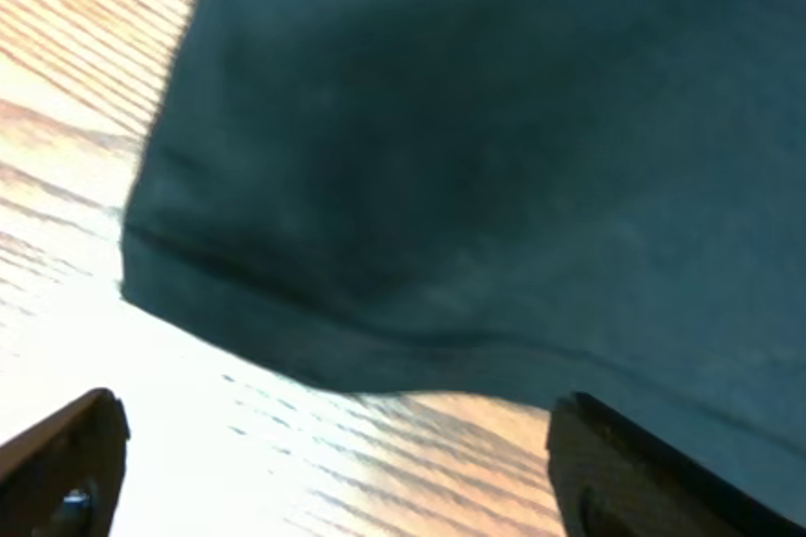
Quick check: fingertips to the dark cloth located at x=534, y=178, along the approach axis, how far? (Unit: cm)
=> Approximately 7.2 cm
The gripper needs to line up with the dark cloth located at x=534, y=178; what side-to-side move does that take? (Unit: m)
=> Right 0.051 m
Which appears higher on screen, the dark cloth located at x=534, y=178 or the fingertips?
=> The dark cloth located at x=534, y=178
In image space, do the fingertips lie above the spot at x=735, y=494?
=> Yes
